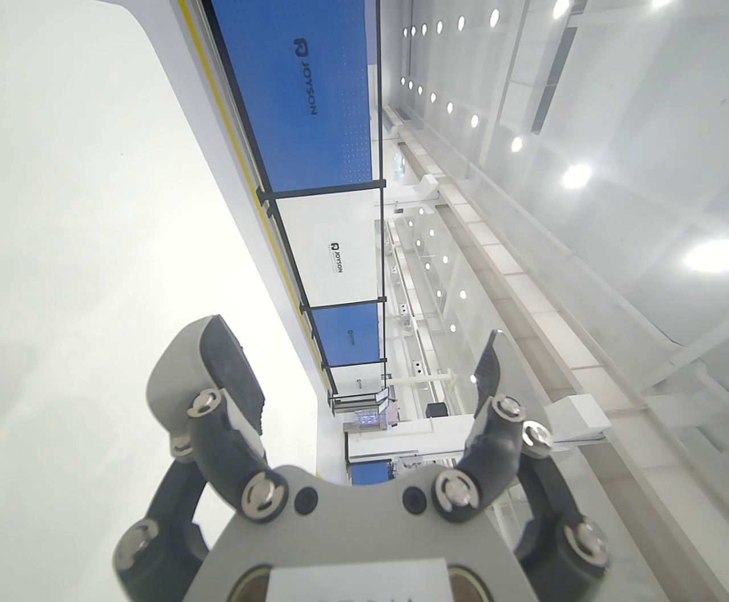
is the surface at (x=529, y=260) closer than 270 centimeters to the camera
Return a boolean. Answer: False
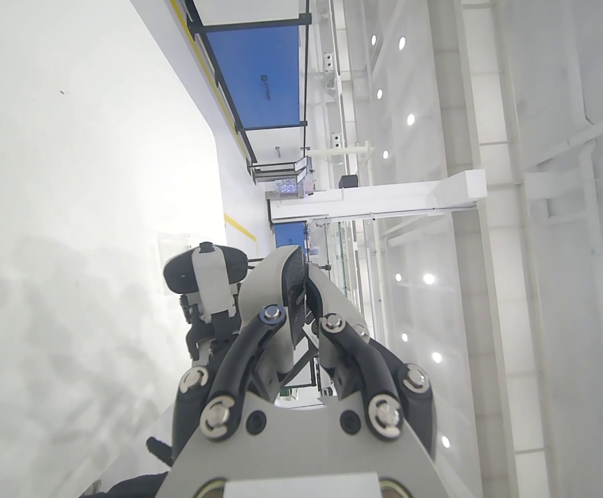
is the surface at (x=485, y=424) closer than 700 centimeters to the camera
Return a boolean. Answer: True
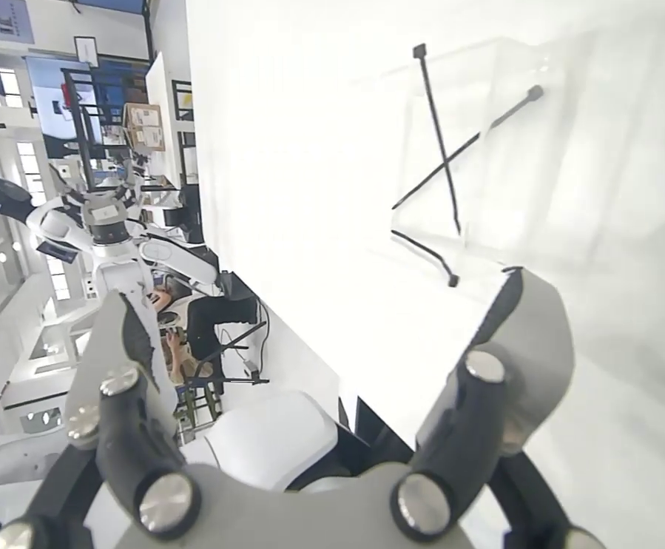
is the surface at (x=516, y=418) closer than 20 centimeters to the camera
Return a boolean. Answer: True
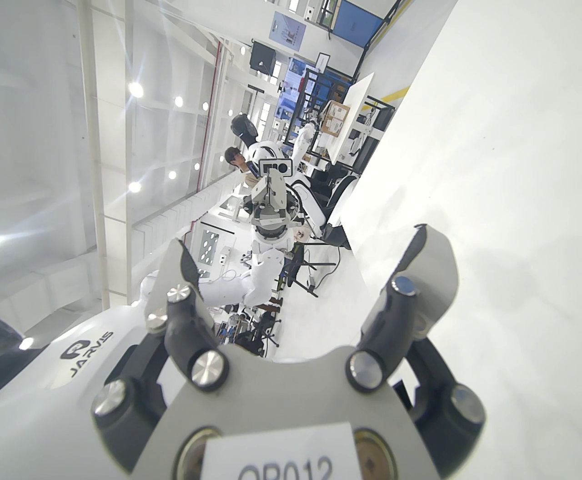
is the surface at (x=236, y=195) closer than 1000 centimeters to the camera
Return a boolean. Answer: True
